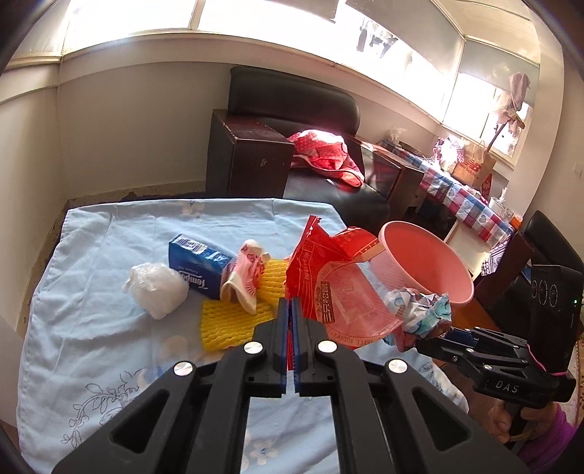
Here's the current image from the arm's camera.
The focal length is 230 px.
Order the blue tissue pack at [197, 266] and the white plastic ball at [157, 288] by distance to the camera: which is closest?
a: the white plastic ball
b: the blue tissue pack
a

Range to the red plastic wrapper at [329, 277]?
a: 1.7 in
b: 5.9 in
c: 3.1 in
b

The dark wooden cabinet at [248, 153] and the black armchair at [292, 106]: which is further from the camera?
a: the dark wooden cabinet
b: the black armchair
b

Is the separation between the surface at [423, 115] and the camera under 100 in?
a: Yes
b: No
a

